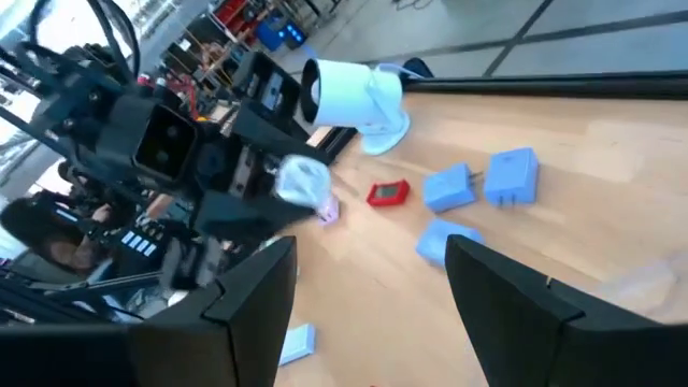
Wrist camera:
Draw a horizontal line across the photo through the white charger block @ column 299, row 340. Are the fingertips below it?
no
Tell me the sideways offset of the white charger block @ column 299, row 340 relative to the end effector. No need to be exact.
3 inches to the left
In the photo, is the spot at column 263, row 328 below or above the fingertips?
below
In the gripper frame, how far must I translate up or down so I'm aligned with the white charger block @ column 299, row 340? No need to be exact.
11 inches down
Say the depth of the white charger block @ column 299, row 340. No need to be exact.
17 inches
